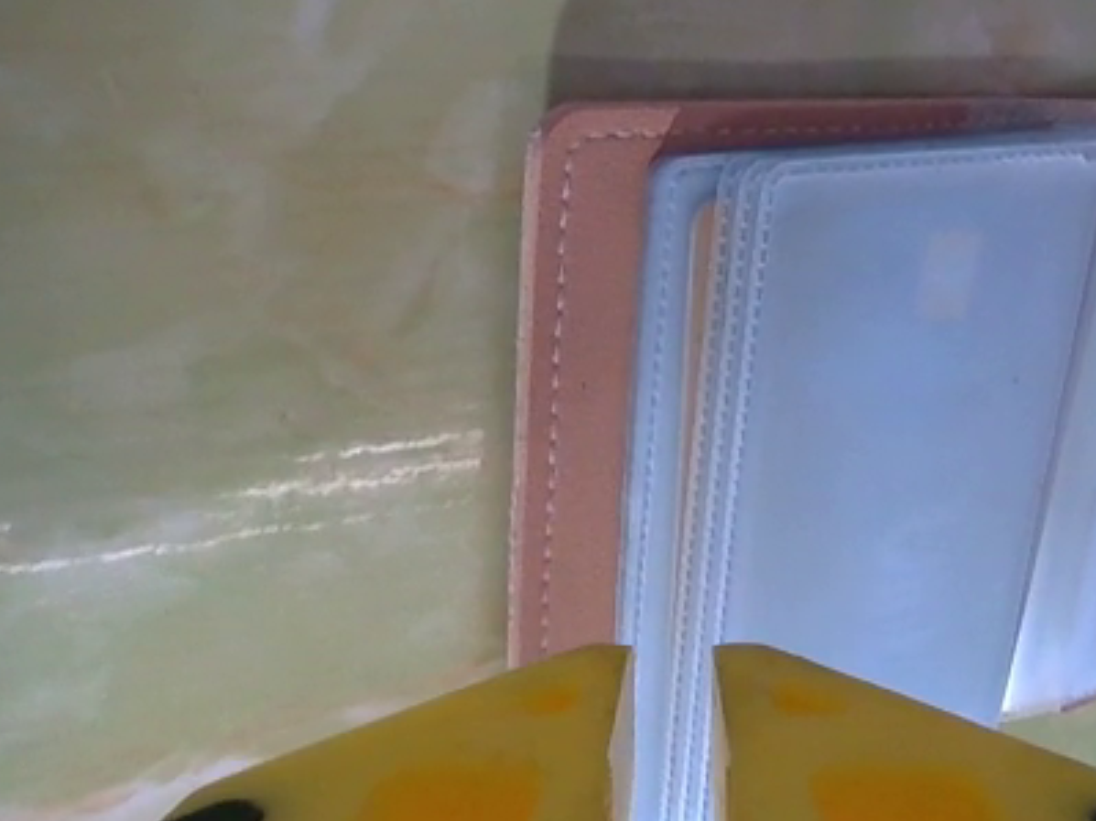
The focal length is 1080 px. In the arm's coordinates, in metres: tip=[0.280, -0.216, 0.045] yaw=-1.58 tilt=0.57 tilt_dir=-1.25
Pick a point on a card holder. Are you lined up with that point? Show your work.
Card holder: at (880, 432)
Going straight down, the gripper lands at: (541, 492)
Error right in the picture ≈ 0.041 m
Error up in the picture ≈ 0.001 m
Picture right, in the arm's axes = (cos(yaw), sin(yaw)) = (cos(-1.58), sin(-1.58)) = (-0.009, -1.000)
Picture up, in the arm's axes = (-sin(yaw), cos(yaw)) = (1.000, -0.009)
Move = error right · picture right + error up · picture up = 0.041 · (-0.009, -1.000) + 0.001 · (1.000, -0.009) = (0.001, -0.041) m
Goal = tip + move = (0.280, -0.216) + (0.001, -0.041) = (0.281, -0.257) m
Distance to move = √(0.001² + (-0.041)²) = 0.041 m
Lined up (within 0.02 m)? 0.041 ≥ 0.02, so no
